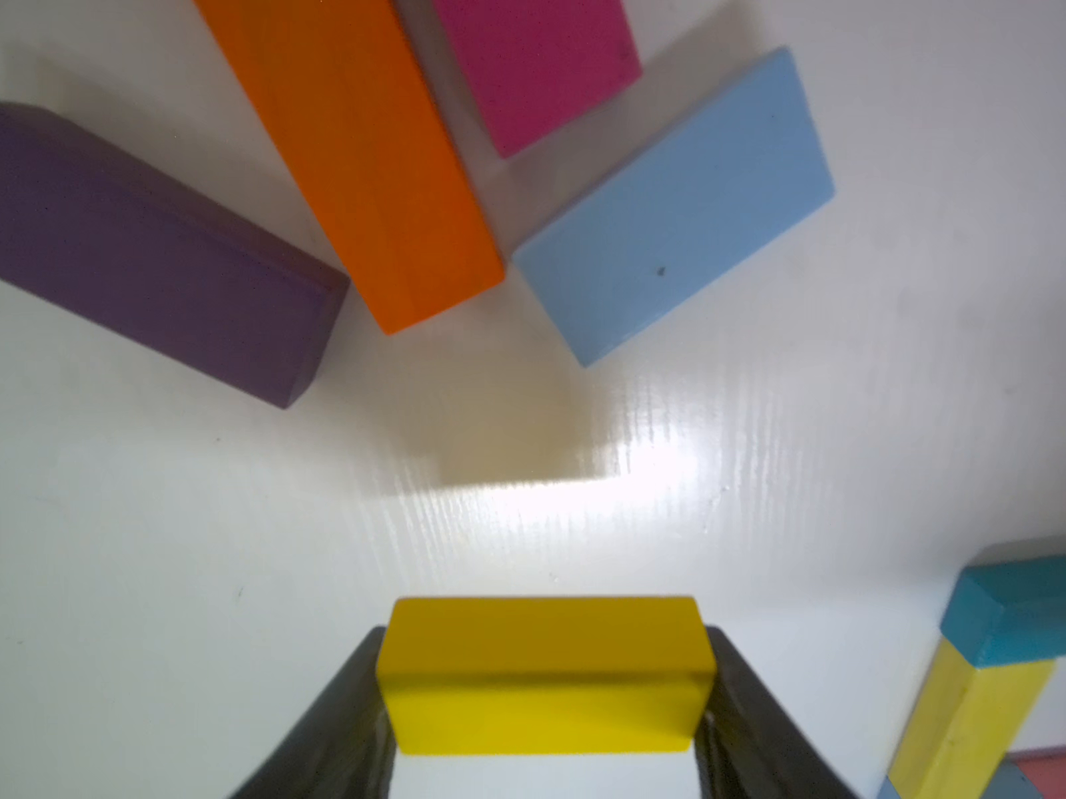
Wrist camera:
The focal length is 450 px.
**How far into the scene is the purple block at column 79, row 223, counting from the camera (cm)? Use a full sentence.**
In camera coordinates, the purple block at column 79, row 223 has a depth of 8.1 cm.

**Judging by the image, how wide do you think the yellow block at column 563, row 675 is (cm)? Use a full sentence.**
The real width of the yellow block at column 563, row 675 is roughly 2.8 cm.

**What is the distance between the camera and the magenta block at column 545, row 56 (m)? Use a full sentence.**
In this image, the depth of the magenta block at column 545, row 56 is roughly 0.074 m.

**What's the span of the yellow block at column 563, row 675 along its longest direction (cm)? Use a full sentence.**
The overall length of the yellow block at column 563, row 675 works out to 5.8 cm.

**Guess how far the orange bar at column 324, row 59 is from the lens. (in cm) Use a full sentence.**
The orange bar at column 324, row 59 sits 7.3 cm from the camera.

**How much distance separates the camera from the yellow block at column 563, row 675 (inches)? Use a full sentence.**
The yellow block at column 563, row 675 is at a depth of 3.0 in.

